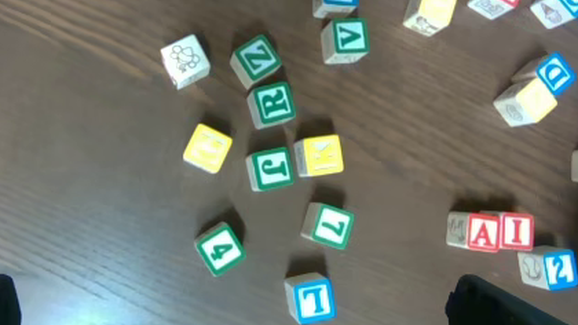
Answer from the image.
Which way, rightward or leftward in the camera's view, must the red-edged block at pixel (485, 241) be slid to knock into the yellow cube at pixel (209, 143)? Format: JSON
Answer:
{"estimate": "leftward"}
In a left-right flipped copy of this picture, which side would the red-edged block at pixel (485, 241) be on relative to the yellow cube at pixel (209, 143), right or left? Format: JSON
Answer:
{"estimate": "left"}
